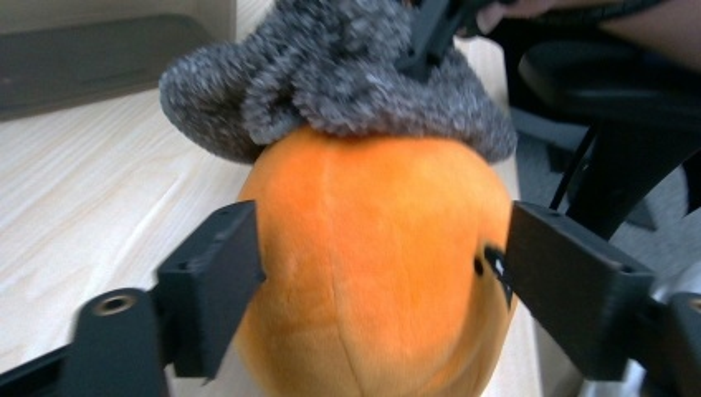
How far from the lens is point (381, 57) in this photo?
0.381 ft

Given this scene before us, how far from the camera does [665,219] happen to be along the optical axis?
1.22m

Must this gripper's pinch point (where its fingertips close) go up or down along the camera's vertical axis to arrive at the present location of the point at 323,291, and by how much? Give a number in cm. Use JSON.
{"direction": "down", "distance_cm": 1.7}

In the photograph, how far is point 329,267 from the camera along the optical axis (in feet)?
0.34

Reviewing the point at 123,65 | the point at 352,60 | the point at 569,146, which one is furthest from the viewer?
the point at 569,146

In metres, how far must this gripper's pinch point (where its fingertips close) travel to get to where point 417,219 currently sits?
0.01

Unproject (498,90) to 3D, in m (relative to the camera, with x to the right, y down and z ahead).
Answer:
(0.150, -0.108, 0.357)

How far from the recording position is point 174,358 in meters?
0.06

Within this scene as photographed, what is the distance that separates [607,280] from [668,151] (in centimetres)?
39.7

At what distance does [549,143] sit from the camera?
1.46 metres

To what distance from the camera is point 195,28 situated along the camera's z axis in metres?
0.27

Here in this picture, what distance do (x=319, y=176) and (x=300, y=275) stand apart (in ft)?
0.13

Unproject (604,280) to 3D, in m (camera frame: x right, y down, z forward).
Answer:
(0.050, 0.016, 0.069)

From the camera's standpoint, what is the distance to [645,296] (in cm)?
6.7

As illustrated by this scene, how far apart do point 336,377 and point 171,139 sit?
22.0 centimetres

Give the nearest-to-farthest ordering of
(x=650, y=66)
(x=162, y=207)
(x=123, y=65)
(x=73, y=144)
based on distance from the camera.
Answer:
(x=162, y=207) → (x=73, y=144) → (x=123, y=65) → (x=650, y=66)

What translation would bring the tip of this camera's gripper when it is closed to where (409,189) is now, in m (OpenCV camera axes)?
(0.009, -0.009, 0.003)

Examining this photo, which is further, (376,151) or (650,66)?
(650,66)

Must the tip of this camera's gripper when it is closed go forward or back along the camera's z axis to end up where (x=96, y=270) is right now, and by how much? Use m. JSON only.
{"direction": "forward", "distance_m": 0.067}

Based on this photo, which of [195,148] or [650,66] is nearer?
[195,148]

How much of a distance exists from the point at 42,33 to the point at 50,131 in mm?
61

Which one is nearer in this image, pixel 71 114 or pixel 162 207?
pixel 162 207

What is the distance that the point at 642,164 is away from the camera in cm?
37.3

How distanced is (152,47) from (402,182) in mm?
238

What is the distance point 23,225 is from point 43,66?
0.11 metres

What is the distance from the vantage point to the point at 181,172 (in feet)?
0.75

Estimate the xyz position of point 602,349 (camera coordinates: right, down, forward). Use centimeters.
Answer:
(5.1, 3.0, 7.1)
